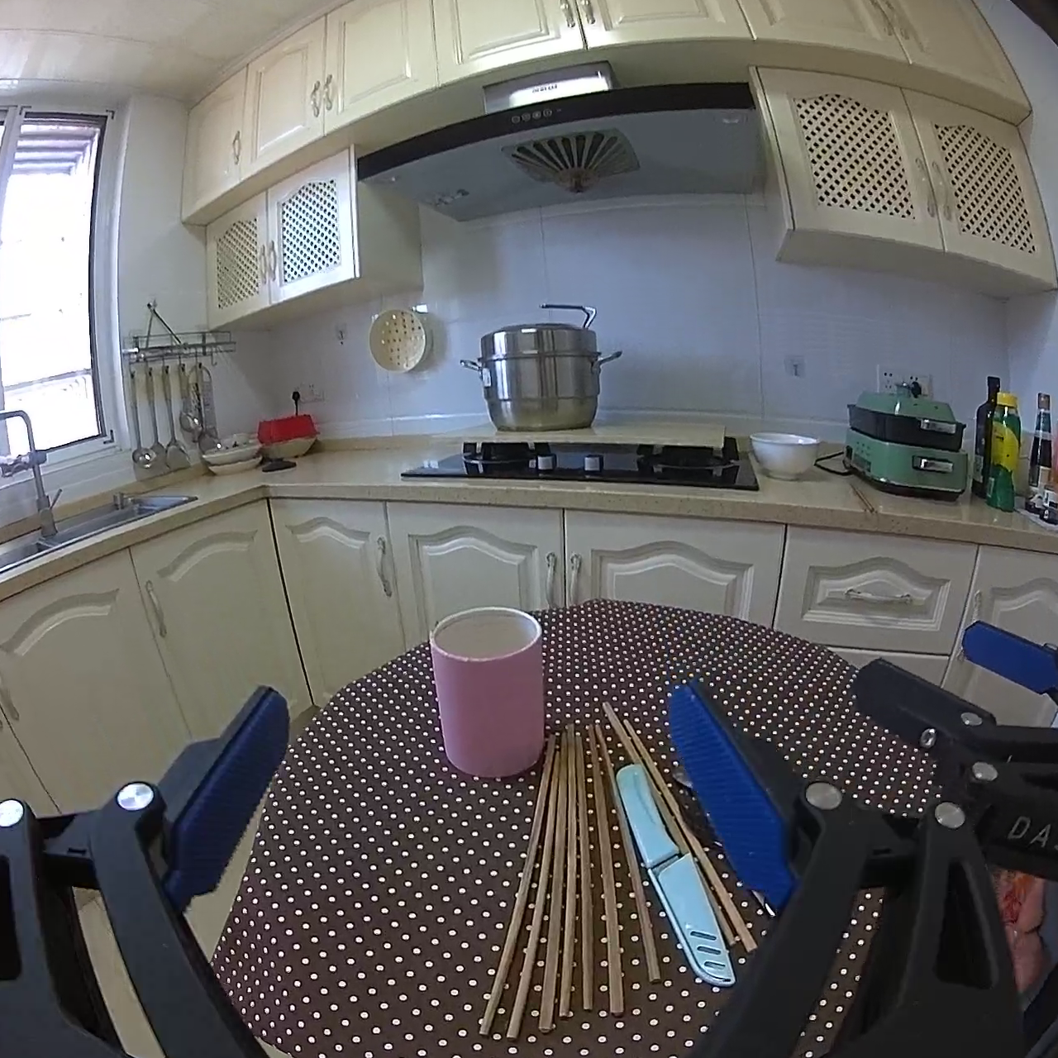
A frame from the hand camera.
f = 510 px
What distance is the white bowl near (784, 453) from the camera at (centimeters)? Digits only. 80.8
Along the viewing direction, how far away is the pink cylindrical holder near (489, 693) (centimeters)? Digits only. 30.9
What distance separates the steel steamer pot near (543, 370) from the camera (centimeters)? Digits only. 95.8
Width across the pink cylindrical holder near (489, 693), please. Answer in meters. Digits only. 0.070
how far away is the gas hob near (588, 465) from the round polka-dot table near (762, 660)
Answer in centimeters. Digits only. 58.5
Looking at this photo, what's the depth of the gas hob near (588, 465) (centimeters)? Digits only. 92.4
